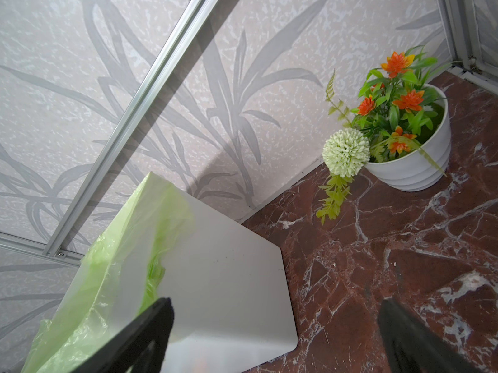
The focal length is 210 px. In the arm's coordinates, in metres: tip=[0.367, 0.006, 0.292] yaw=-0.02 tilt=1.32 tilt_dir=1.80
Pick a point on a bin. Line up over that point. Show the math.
Bin: pixel (227, 283)
Going straight down, the gripper lands at: (436, 361)
Offset right in the image ≈ -0.202 m
Offset up in the image ≈ 0.092 m
Image right, in the arm's axes = (cos(yaw), sin(yaw)) = (cos(-0.02), sin(-0.02)) = (1.000, -0.020)
Image up, in the arm's axes = (-sin(yaw), cos(yaw)) = (0.020, 1.000)
Move = offset right * image right + offset up * image up = -0.202 * (1.000, -0.020) + 0.092 * (0.020, 1.000) = (-0.200, 0.096) m
Goal = tip + move = (0.367, 0.006) + (-0.200, 0.096) = (0.167, 0.102) m
Length of the move = sqrt((-0.200)^2 + 0.096^2) = 0.222 m
Lined up before the move (within 0.02 m)? 0.222 >= 0.02, so no
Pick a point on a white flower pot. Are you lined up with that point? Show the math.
White flower pot: pixel (411, 168)
Going straight down, the gripper lands at: (436, 361)
Offset right in the image ≈ 0.079 m (as if seen from straight overhead; perspective puts the point's pixel left of the landing spot)
Offset up in the image ≈ 0.181 m
Image right, in the arm's axes = (cos(yaw), sin(yaw)) = (cos(-0.02), sin(-0.02)) = (1.000, -0.020)
Image up, in the arm's axes = (-sin(yaw), cos(yaw)) = (0.020, 1.000)
Move = offset right * image right + offset up * image up = 0.079 * (1.000, -0.020) + 0.181 * (0.020, 1.000) = (0.083, 0.179) m
Goal = tip + move = (0.367, 0.006) + (0.083, 0.179) = (0.450, 0.185) m
Length of the move = sqrt(0.083^2 + 0.179^2) = 0.197 m
Lined up (within 0.02 m)? 0.197 >= 0.02, so no
